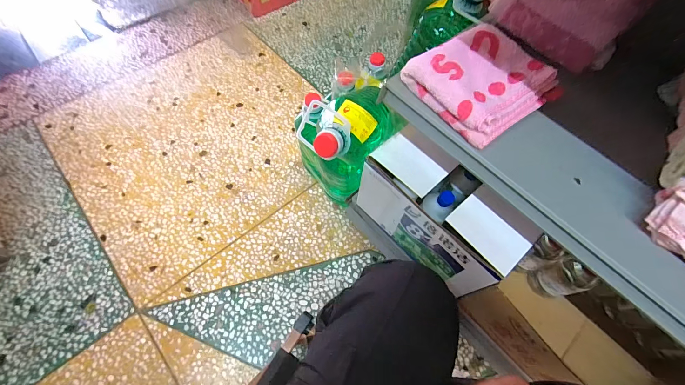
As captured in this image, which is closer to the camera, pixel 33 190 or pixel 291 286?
pixel 291 286

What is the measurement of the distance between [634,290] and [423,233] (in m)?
0.313

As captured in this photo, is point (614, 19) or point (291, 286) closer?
point (614, 19)

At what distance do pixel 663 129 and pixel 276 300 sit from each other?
842 millimetres

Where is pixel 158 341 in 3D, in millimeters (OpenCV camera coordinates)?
(-458, 370, 754)

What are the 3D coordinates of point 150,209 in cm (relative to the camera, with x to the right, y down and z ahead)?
(-58.4, 5.0, 92.1)

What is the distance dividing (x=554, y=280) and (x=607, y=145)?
11.18 inches

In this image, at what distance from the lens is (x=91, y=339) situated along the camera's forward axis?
0.749 meters

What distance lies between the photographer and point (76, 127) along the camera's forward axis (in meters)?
1.042

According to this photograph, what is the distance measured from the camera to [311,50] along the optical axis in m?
1.263

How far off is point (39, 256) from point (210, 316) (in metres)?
0.514

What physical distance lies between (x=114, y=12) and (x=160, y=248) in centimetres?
117.0

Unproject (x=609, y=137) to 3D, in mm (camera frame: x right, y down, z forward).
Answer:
(479, -98, 543)

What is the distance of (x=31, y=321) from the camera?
2.497 ft

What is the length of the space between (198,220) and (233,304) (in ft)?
0.903

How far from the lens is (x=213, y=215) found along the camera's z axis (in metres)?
0.913

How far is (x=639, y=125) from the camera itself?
492mm

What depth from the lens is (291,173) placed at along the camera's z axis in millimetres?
992

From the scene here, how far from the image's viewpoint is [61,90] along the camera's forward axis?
3.646 feet

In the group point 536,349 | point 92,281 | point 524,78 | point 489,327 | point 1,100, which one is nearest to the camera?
point 524,78

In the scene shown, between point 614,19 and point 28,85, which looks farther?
point 28,85

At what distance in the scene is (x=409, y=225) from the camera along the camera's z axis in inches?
24.82

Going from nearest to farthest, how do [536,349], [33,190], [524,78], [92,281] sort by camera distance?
[524,78] → [536,349] → [92,281] → [33,190]
